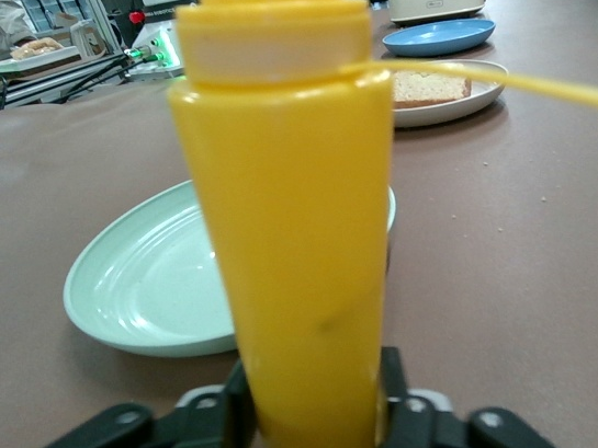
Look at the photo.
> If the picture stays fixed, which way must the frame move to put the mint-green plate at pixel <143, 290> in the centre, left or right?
Left.
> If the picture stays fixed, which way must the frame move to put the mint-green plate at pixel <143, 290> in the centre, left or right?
Left.
